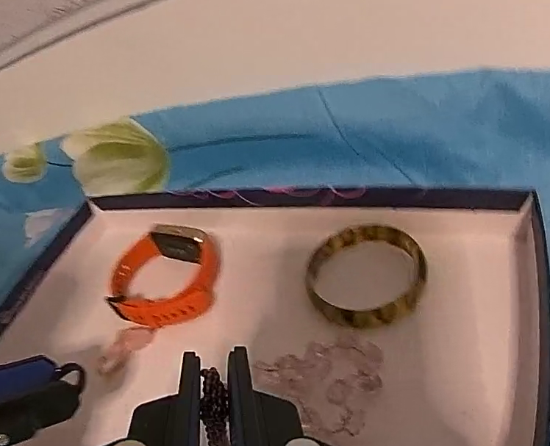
**Question:** Compute the depth of the point at column 121, row 427 in camera coordinates. Round it.
**Answer:** 0.19 metres

**Question:** Nearer to camera: the point at column 23, row 217, or the point at column 101, row 232?
**Answer:** the point at column 101, row 232

**Question:** How far back from the lens is the point at column 97, row 347? Round it.
**Answer:** 0.24 metres

**Question:** Check whether the distance from the camera to the point at column 134, row 262 exceeds 0.21 metres. Reply YES or NO.
**Answer:** YES

**Question:** Estimate depth: the point at column 548, row 39. Round it.
**Answer:** 0.23 metres

**Question:** The point at column 154, row 268 is how far from the camera? Round it.
**Answer:** 0.28 metres

